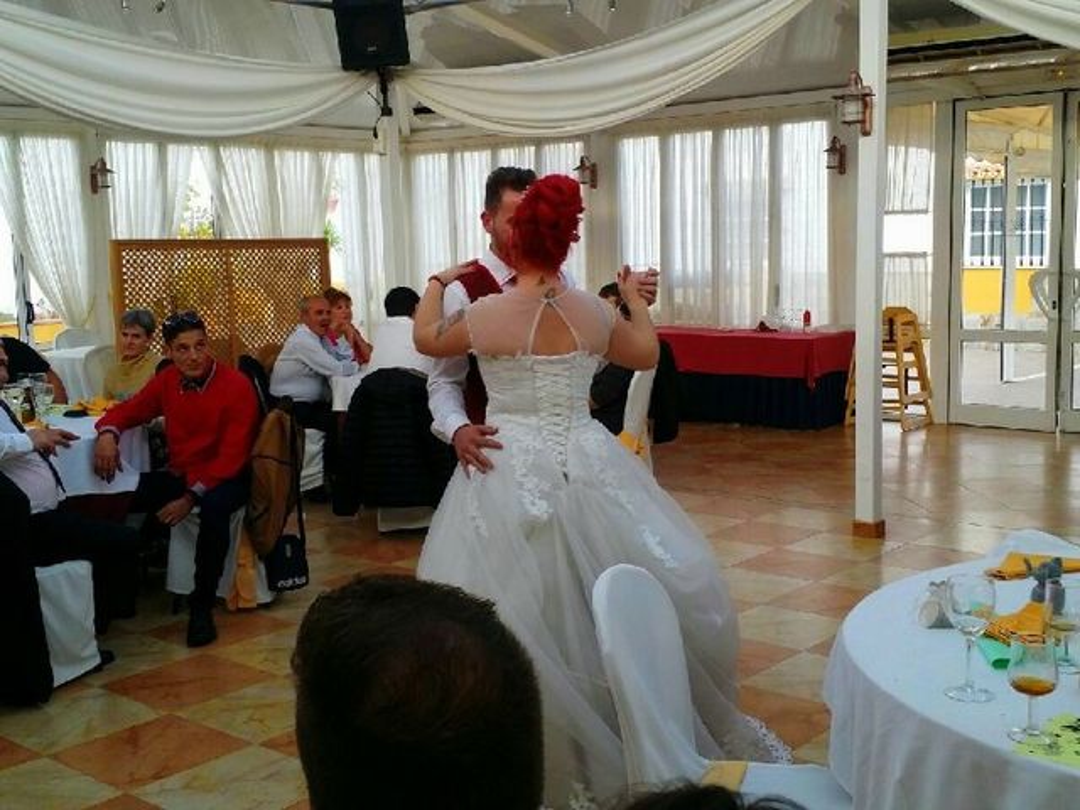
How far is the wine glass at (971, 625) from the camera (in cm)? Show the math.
Edge pixels: (971, 573), (969, 702)
Real size ≈ 23.9 cm
Size in pixels = √((971 - 969)² + (702 - 573)²) = 129 px
Focal length ≈ 1180 px
Depth = focal length × real size / size in pixels = 1180 × 23.9 / 129 = 218.6 cm
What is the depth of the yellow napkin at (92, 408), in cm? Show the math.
Edge pixels: (80, 411), (116, 400)
Real size ≈ 17.9 cm
Size in pixels = √((116 - 80)² + (411 - 400)²) = 38 px
Depth = focal length × real size / size in pixels = 1180 × 17.9 / 38 = 555.8 cm
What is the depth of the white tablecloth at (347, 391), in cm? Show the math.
Edge pixels: (360, 371), (341, 412)
Real size ≈ 27.2 cm
Size in pixels = √((360 - 341)² + (412 - 371)²) = 45 px
Depth = focal length × real size / size in pixels = 1180 × 27.2 / 45 = 713.2 cm
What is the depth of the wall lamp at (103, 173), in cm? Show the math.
Edge pixels: (99, 157), (99, 193)
Real size ≈ 32.8 cm
Size in pixels = 193 - 157 = 36 px
Depth = focal length × real size / size in pixels = 1180 × 32.8 / 36 = 1075.1 cm
